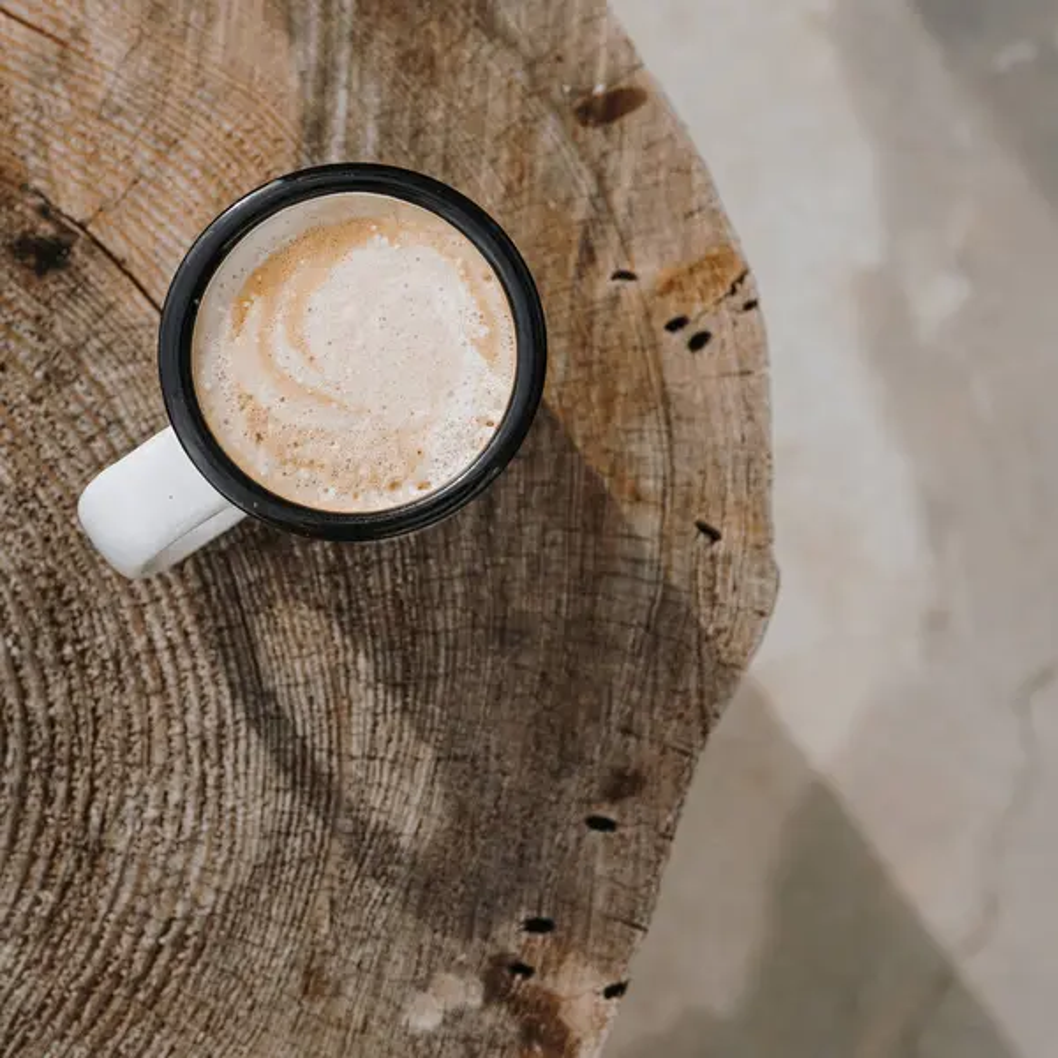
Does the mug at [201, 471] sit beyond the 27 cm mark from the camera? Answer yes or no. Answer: yes
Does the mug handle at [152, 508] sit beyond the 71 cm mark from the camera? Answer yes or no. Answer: no
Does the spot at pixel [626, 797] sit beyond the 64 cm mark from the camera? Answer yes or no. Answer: no
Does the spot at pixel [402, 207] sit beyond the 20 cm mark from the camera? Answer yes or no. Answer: yes
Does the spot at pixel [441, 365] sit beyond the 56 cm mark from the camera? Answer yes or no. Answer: no
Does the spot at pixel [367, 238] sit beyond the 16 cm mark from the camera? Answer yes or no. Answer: yes
